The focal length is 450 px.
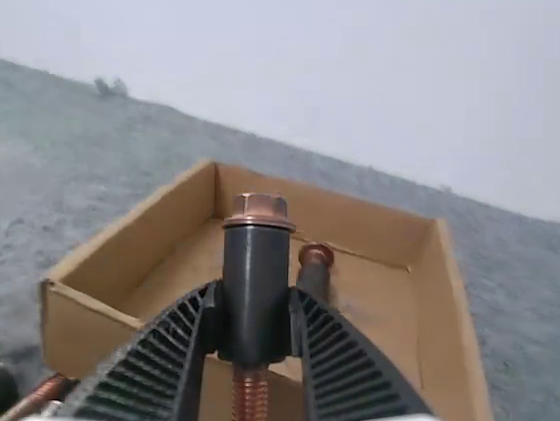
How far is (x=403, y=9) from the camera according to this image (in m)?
0.338

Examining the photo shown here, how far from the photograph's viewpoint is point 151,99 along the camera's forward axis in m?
0.448

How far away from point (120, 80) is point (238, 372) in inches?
16.09

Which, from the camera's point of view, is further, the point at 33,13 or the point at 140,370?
the point at 33,13

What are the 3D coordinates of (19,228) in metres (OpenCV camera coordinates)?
(-0.150, 0.011, 0.256)

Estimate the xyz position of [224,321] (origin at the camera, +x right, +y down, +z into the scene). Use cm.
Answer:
(-1.4, 2.9, 11.6)

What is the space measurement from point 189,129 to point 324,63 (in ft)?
0.449

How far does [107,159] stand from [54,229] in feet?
0.318

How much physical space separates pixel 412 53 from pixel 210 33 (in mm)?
174

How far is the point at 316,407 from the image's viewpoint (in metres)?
0.082

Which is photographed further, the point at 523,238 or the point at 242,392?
the point at 523,238

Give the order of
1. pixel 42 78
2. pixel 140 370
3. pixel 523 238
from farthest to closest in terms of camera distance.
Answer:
pixel 42 78 > pixel 523 238 > pixel 140 370

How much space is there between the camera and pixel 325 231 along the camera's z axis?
286 mm

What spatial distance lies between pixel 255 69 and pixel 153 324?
1.099 ft

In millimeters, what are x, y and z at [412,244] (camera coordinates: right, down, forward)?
(80, 21, 275)

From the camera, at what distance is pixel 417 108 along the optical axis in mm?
367

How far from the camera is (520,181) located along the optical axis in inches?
14.52

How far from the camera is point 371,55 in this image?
0.360 m

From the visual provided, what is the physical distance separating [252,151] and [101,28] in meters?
0.196

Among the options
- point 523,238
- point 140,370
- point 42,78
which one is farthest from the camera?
point 42,78

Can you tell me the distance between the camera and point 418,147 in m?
0.382

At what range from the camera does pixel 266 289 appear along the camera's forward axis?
11.4 cm

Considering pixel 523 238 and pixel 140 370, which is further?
pixel 523 238
